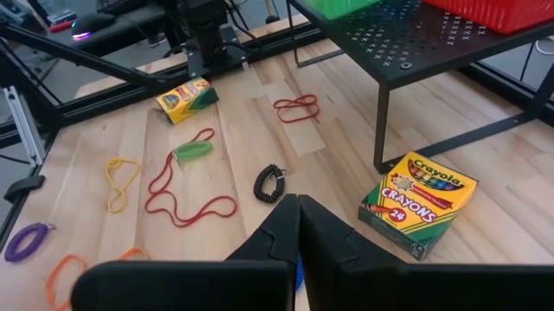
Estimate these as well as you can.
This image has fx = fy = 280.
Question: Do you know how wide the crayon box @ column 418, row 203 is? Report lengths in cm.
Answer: 7.5 centimeters

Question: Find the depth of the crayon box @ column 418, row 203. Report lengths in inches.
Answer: 10.8 inches

